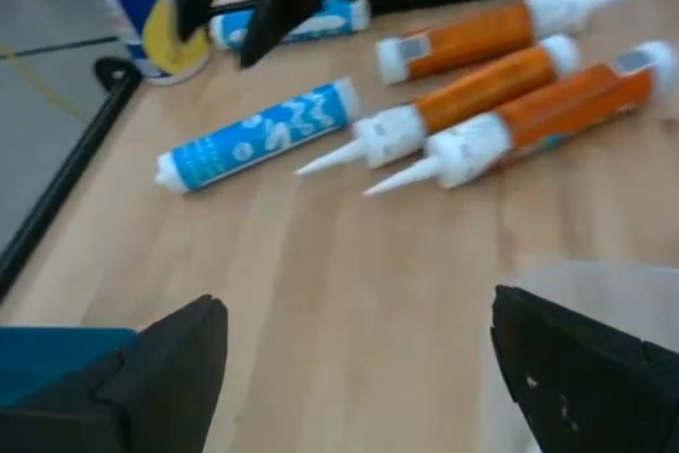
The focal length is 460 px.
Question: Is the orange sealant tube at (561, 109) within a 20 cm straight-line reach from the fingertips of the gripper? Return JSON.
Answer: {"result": false}

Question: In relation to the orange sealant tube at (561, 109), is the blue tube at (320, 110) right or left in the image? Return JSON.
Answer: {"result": "left"}

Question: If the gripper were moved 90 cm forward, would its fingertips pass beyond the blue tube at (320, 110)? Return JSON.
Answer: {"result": true}

